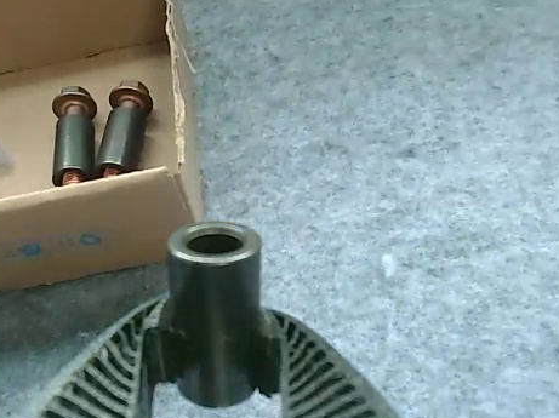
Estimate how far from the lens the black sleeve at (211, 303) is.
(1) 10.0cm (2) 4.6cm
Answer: 1
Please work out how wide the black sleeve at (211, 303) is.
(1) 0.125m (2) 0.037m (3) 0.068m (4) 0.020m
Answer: 4
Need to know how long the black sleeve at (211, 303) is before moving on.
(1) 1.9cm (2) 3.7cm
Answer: 2
